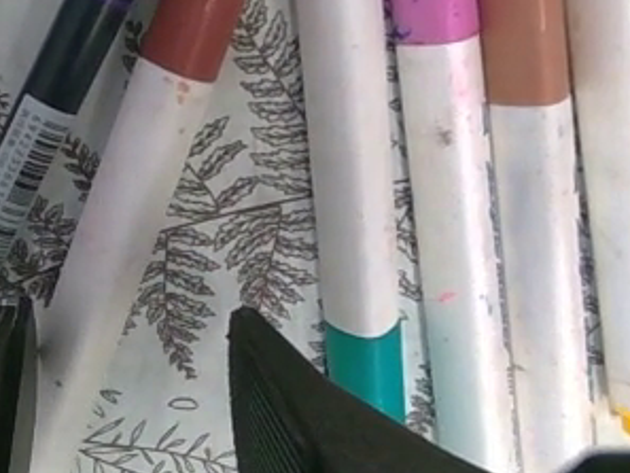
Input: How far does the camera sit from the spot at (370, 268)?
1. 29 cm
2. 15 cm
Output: 2. 15 cm
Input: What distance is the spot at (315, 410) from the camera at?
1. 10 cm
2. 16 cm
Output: 1. 10 cm
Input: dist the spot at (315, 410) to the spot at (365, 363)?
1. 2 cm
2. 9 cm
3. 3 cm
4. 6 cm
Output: 4. 6 cm
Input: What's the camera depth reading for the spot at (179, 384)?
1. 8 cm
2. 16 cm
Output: 2. 16 cm
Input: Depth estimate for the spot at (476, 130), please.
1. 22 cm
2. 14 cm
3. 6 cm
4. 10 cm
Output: 2. 14 cm
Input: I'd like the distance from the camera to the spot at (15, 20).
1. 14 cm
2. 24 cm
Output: 1. 14 cm
